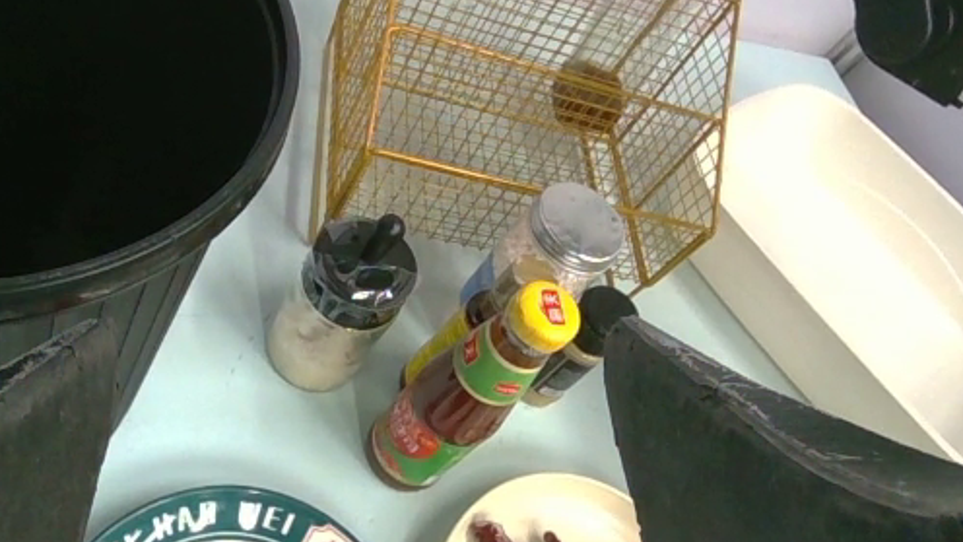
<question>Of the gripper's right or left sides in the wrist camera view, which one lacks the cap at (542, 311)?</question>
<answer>Left</answer>
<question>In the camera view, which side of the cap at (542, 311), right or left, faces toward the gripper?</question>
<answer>Left</answer>
